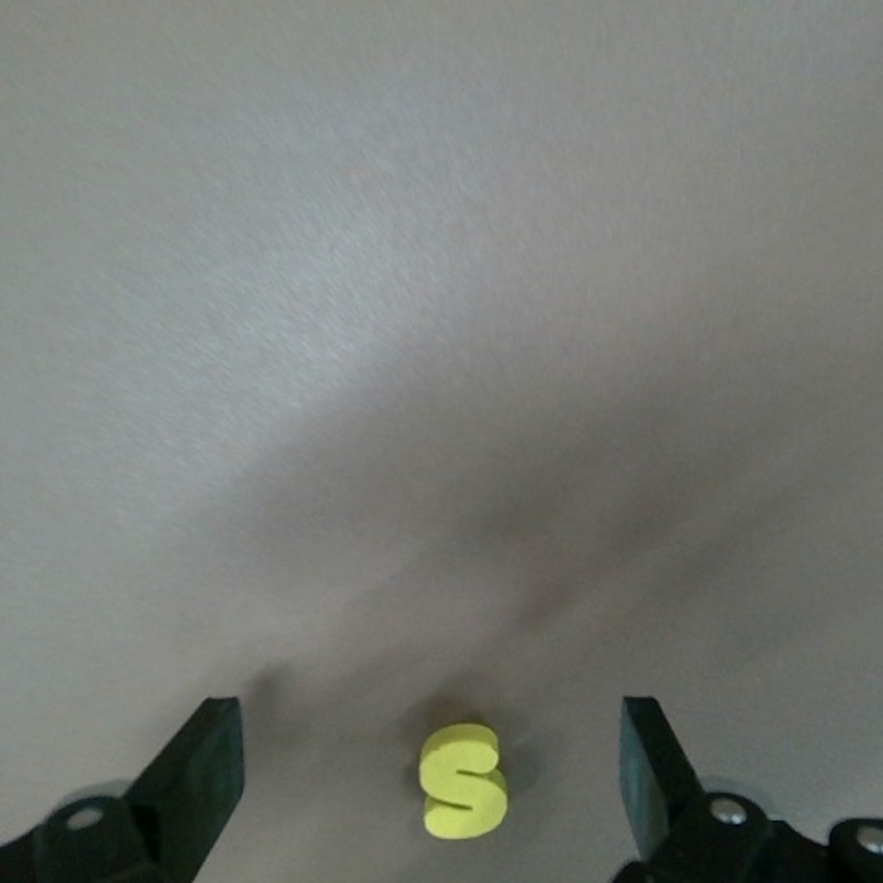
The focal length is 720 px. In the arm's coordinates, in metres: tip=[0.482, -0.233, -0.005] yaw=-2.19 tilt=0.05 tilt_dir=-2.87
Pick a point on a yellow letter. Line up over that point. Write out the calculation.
Yellow letter: pixel (464, 786)
Going straight down, the gripper lands at: (432, 708)
Error right in the picture ≈ 0.007 m
Error up in the picture ≈ -0.016 m
Picture right, in the arm's axes = (cos(yaw), sin(yaw)) = (cos(-2.19), sin(-2.19)) = (-0.580, -0.814)
Picture up, in the arm's axes = (-sin(yaw), cos(yaw)) = (0.814, -0.580)
Move = error right × picture right + error up × picture up = 0.007 × (-0.580, -0.814) + (-0.016) × (0.814, -0.580) = (-0.017, 0.004) m
New position = tip + move = (0.482, -0.233) + (-0.017, 0.004) = (0.465, -0.229) m
Length of the move = √((-0.017)² + 0.004²) = 0.017 m
Lined up already (within 0.02 m)? 0.017 < 0.02, so yes
